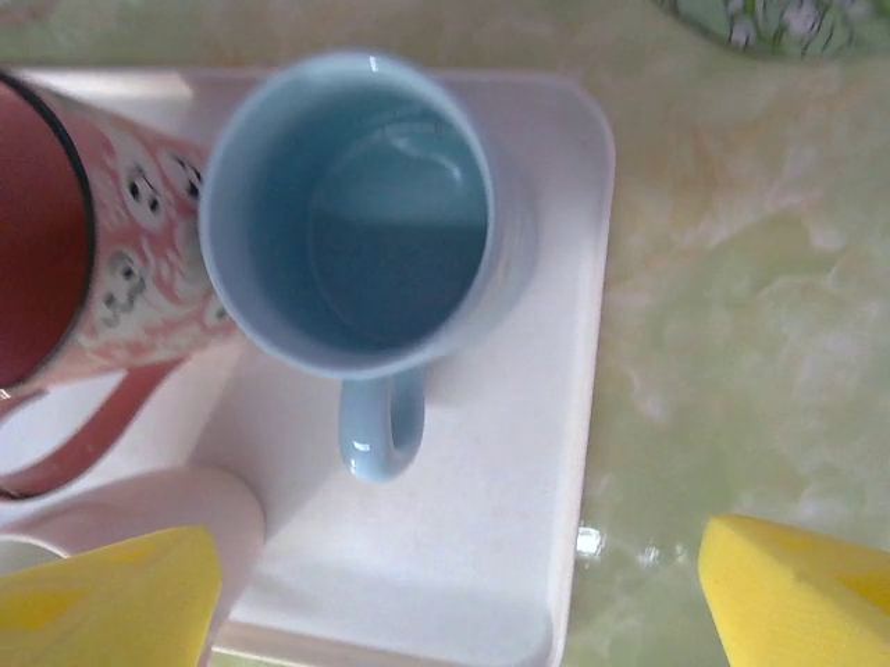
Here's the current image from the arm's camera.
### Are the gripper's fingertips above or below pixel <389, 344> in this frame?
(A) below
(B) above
A

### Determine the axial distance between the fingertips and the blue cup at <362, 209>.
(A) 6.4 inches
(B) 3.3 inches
A

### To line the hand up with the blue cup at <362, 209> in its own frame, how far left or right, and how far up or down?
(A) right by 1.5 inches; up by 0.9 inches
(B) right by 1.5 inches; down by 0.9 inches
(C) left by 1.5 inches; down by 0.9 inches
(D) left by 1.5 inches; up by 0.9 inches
D

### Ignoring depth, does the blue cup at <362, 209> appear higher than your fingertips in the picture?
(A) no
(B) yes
B

